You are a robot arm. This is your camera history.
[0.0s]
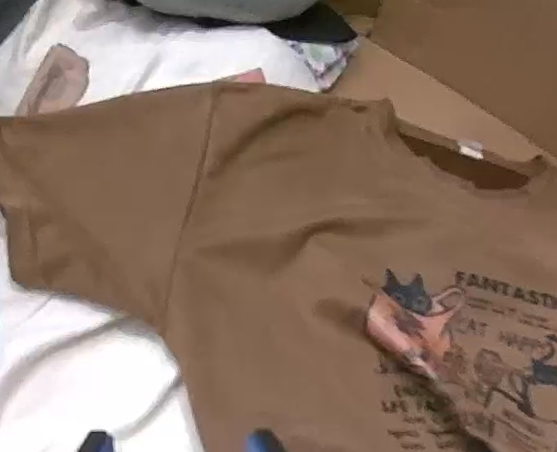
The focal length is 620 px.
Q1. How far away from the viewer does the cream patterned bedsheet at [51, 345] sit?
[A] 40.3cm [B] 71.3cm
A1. [A]

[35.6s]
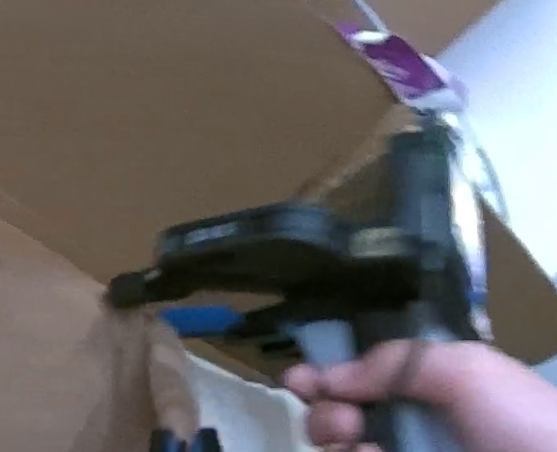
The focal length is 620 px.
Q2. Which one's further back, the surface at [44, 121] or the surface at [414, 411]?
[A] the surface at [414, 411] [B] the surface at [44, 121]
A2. [B]

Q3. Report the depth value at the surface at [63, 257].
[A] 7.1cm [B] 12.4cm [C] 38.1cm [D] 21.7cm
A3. [C]

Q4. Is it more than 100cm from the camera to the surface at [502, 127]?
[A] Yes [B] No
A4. [B]

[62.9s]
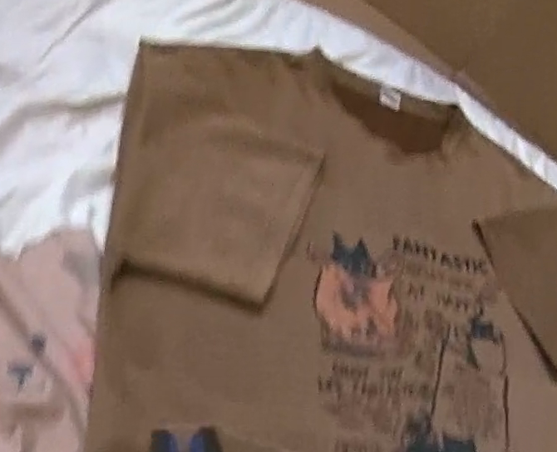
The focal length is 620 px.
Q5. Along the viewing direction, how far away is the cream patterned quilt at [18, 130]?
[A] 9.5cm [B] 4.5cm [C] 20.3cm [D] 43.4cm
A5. [D]

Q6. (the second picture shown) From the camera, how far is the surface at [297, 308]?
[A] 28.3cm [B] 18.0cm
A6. [A]

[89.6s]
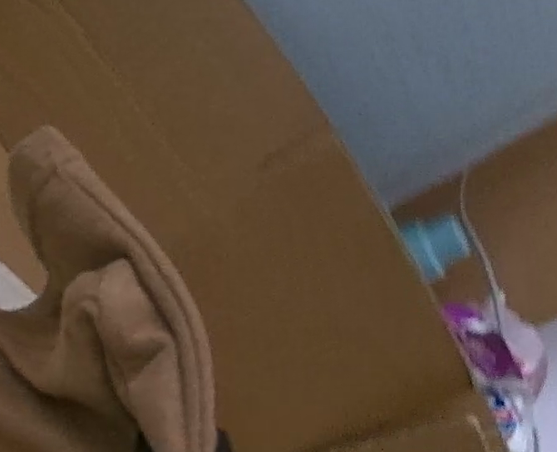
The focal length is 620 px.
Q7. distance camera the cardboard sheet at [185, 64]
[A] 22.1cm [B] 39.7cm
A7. [B]

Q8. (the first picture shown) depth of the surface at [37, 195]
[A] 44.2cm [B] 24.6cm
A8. [A]

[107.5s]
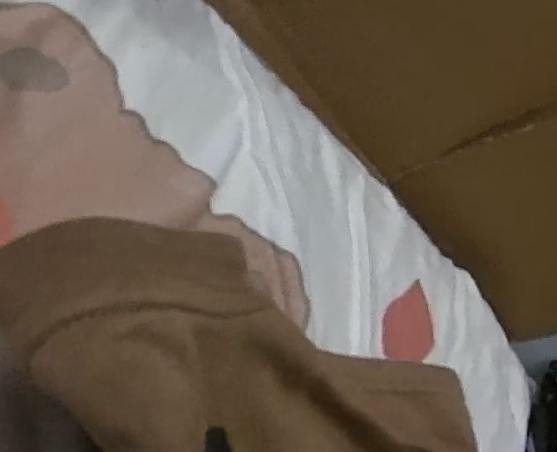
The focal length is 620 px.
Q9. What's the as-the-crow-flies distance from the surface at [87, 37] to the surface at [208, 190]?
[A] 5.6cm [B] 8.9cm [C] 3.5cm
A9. [B]

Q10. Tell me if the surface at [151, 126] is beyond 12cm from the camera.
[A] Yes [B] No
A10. [A]

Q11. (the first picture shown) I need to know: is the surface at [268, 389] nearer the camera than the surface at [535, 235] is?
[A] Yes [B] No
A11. [A]

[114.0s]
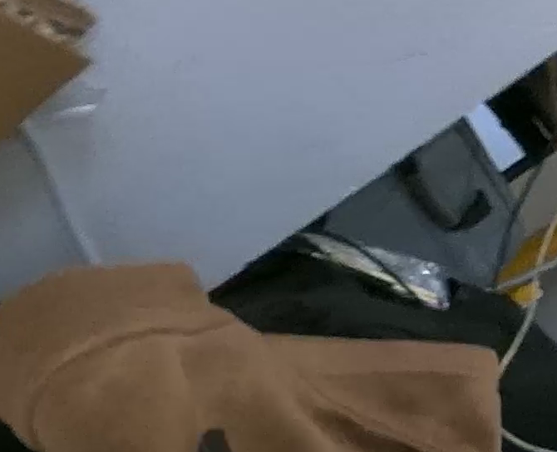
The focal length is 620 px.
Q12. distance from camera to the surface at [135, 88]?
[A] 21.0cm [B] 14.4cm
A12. [A]

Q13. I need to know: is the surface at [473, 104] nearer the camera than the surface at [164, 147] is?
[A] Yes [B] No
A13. [B]

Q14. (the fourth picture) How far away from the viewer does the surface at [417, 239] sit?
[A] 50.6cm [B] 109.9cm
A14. [A]

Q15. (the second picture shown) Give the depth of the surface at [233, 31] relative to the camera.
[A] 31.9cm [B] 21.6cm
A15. [A]

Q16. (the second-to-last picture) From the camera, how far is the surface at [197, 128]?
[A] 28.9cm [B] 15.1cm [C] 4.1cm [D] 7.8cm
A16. [A]

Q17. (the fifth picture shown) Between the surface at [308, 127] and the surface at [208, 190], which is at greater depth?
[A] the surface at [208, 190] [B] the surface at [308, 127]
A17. [B]

